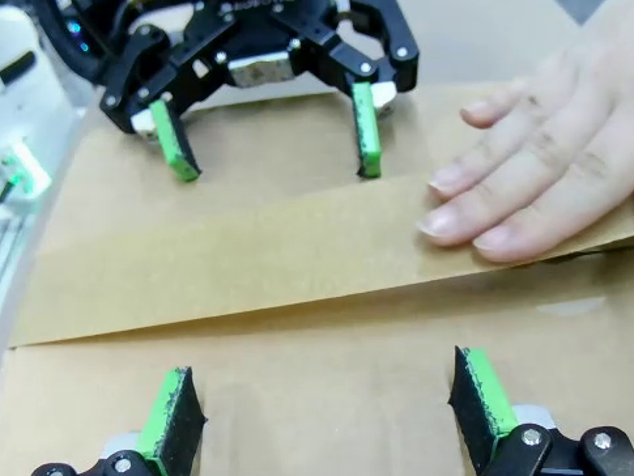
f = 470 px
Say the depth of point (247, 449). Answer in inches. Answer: 5.5 inches
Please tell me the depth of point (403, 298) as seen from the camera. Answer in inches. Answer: 6.8 inches
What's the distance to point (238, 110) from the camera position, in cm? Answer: 25.2 centimetres
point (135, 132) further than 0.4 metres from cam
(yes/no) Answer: no
